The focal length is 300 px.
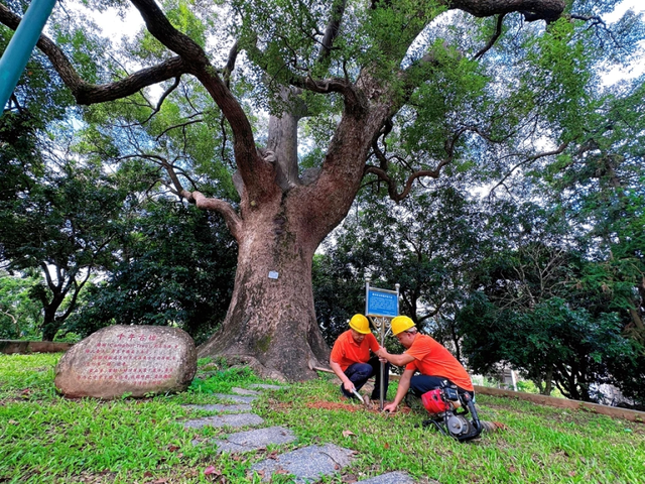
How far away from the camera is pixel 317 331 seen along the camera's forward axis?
584cm

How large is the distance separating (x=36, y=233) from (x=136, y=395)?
7.62 m

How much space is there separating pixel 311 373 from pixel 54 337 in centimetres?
874

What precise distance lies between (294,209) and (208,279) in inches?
167

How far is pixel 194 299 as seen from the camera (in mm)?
8531

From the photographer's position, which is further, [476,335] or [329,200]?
[476,335]

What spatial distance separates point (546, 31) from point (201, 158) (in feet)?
29.9

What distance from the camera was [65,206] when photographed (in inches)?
315

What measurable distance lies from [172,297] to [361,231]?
6.39 metres

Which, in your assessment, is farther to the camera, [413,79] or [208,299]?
[208,299]

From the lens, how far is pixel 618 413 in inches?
183

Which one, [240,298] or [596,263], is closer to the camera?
[240,298]

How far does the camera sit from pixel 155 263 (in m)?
8.21

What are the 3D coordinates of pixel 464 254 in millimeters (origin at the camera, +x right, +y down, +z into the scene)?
(4333, 386, 9250)

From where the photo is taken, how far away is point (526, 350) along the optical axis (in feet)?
22.7

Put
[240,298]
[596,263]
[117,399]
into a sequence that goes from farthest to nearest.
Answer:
[596,263] > [240,298] > [117,399]

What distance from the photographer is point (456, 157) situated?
27.9 feet

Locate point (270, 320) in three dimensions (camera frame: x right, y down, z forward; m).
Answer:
(-0.91, 1.37, 5.31)

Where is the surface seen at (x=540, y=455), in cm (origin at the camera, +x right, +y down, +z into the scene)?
(161, 157, 223)

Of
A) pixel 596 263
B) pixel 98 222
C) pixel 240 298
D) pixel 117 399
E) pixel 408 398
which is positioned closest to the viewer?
pixel 117 399

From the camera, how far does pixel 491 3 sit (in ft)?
20.4

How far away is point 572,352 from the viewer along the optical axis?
6984mm

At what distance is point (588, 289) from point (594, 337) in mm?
1161
